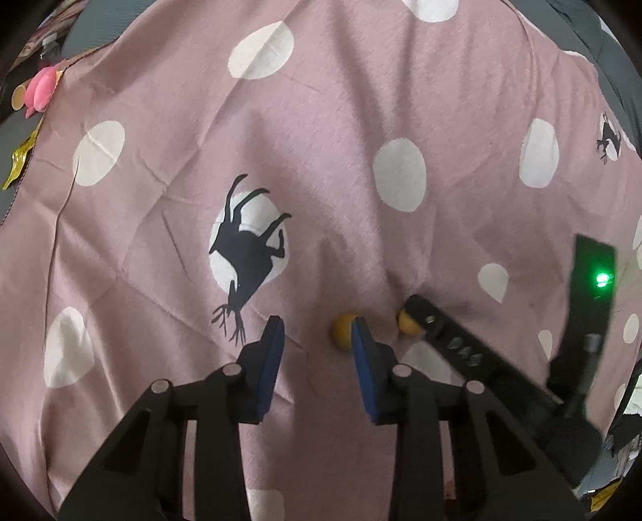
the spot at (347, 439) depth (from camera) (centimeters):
13.9
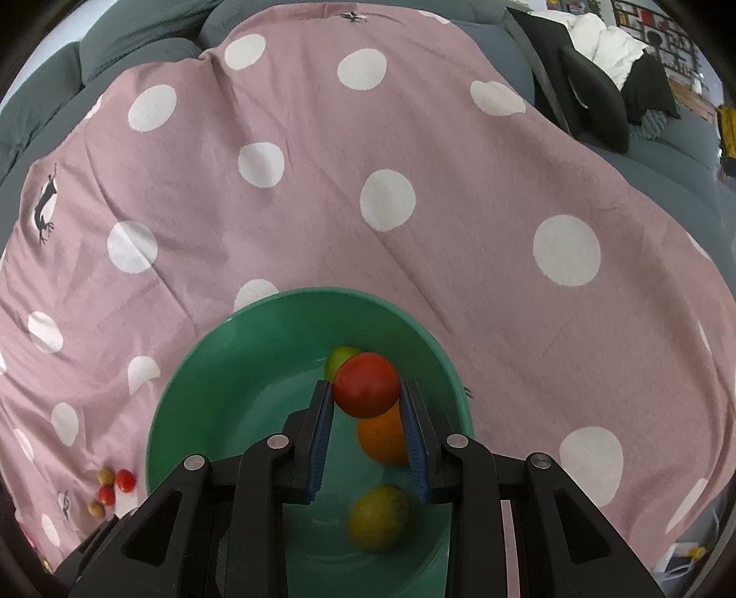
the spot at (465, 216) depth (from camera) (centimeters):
25.1
